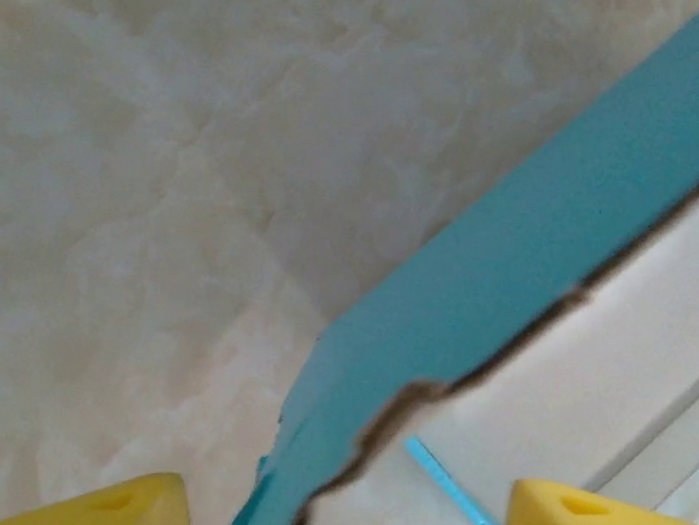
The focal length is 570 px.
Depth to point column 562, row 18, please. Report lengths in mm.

266 mm or so.

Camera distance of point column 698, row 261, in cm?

26.0 cm from the camera.

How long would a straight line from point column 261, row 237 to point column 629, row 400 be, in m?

roughly 0.176 m

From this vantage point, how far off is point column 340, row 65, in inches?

9.7 in, roughly.

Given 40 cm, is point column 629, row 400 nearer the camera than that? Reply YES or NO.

YES

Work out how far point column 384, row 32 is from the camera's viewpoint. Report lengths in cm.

Estimated at 25.1 cm.

